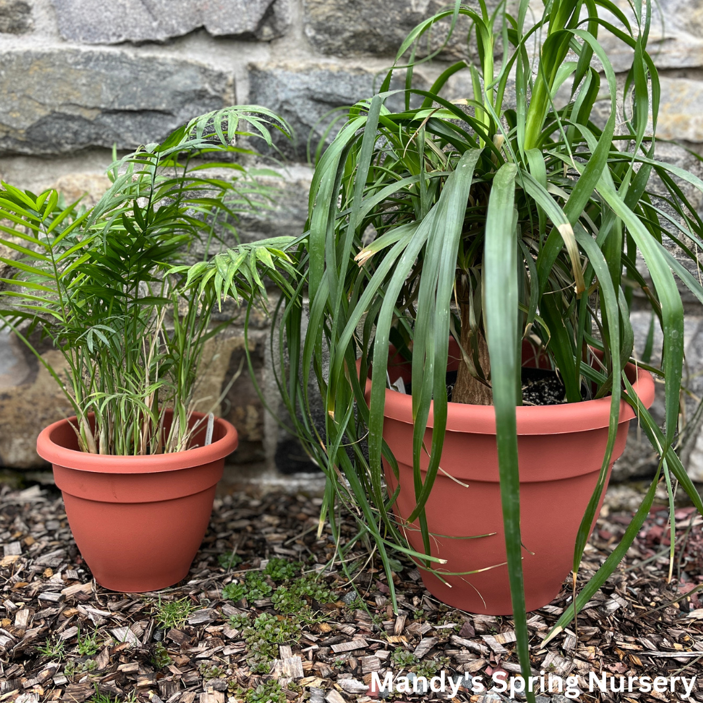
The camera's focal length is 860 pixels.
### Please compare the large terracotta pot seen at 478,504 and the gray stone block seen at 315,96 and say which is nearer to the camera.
the large terracotta pot

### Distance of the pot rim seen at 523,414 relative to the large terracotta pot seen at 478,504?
11.9 centimetres

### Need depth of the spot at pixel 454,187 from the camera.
82.4 centimetres

